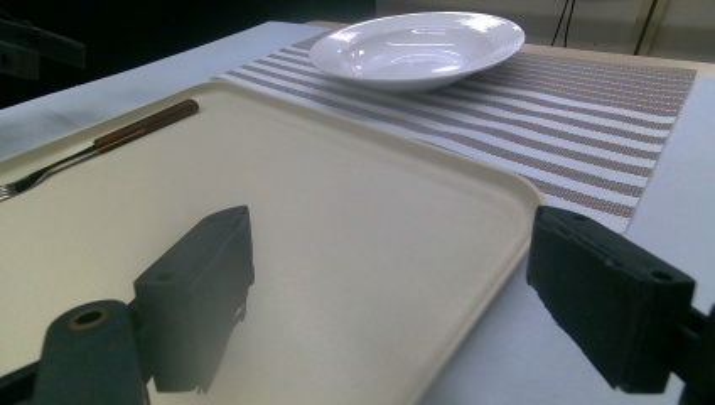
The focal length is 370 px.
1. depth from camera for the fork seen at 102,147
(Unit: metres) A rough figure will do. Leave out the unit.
0.32
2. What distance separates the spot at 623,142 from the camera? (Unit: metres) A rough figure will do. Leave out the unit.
0.25
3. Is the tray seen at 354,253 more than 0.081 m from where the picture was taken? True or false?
true
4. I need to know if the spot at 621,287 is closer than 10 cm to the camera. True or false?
true
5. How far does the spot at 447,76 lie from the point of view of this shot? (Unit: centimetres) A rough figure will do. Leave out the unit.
29
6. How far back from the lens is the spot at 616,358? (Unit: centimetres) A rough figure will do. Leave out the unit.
7
